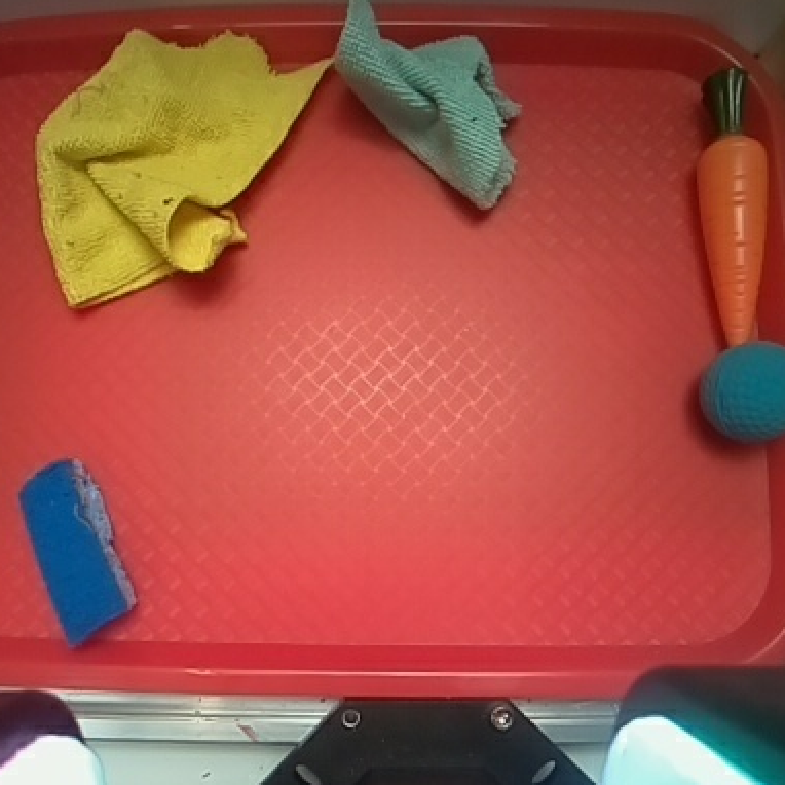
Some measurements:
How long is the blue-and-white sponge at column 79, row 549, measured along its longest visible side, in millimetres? approximately 71 mm
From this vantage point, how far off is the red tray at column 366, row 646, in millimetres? approximately 290 mm
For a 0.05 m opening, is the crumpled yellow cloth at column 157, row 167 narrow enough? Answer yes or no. no
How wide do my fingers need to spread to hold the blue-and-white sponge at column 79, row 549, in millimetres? approximately 33 mm
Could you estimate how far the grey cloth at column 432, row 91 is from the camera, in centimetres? approximately 28.2 cm
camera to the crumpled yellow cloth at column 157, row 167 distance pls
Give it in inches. approximately 11.8 in
